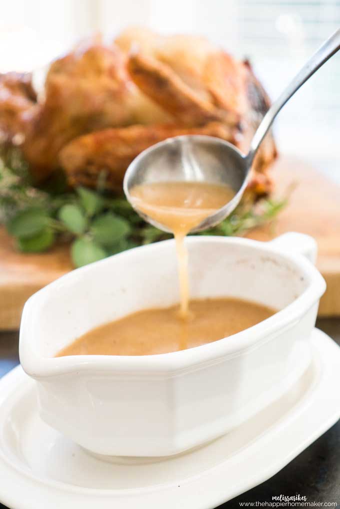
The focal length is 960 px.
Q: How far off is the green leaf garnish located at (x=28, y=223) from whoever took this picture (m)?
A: Approximately 0.811 m
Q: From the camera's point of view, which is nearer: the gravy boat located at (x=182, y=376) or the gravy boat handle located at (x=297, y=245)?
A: The gravy boat
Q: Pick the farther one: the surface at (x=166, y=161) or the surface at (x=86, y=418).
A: The surface at (x=166, y=161)
